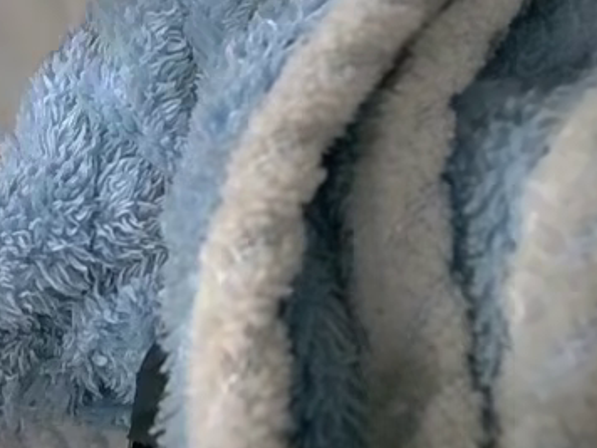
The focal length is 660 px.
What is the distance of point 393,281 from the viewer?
0.06 metres

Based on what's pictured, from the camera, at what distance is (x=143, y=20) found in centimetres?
9.2

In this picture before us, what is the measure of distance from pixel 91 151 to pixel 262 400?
5.2 centimetres

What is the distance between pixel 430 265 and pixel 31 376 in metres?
0.06

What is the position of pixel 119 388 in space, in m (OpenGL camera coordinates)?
(-0.027, -0.024, -0.099)

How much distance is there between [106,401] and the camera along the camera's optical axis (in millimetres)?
100

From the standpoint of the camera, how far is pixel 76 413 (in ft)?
0.33

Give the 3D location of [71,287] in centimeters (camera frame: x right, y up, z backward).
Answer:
(-3.3, -0.9, -9.4)

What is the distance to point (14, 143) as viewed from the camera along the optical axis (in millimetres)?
99

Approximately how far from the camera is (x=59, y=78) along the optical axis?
0.10m

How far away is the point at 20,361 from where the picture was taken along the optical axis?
0.309 feet

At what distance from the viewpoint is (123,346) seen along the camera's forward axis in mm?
96

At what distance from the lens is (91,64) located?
3.74 inches

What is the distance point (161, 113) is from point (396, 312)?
4.7 cm

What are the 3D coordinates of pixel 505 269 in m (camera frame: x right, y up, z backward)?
(0.017, -0.004, -0.059)
